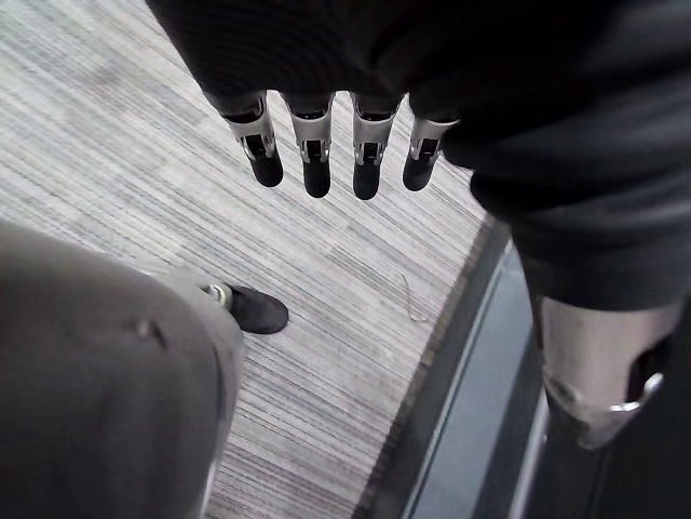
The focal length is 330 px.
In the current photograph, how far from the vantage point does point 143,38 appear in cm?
57.6

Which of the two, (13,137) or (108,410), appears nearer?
(108,410)

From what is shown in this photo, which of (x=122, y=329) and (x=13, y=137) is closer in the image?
(x=122, y=329)

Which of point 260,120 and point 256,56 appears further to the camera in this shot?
point 260,120

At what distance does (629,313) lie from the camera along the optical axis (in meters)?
0.064

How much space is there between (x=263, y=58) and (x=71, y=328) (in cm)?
11.1

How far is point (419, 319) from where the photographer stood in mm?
653

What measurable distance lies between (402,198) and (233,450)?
0.547m

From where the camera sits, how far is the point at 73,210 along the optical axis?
19.40 inches

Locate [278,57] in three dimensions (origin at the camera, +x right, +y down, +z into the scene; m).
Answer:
(-0.017, -0.047, 0.073)

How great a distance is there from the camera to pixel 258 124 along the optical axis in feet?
0.420

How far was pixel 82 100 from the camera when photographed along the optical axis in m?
0.524

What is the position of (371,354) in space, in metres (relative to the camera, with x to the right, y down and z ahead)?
(0.030, 0.154, 0.606)

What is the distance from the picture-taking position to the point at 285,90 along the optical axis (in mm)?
86

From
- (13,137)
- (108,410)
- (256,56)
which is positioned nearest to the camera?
(256,56)

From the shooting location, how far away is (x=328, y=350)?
580 millimetres

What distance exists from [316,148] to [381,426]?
0.551 metres

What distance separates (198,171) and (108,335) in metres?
0.510

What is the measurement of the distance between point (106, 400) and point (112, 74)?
2.130 ft

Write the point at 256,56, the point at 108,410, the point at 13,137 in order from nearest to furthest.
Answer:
the point at 256,56 → the point at 108,410 → the point at 13,137

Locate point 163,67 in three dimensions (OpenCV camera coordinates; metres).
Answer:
(-0.339, -0.357, 0.578)

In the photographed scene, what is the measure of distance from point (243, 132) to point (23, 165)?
22.68 inches

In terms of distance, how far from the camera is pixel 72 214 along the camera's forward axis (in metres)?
0.491
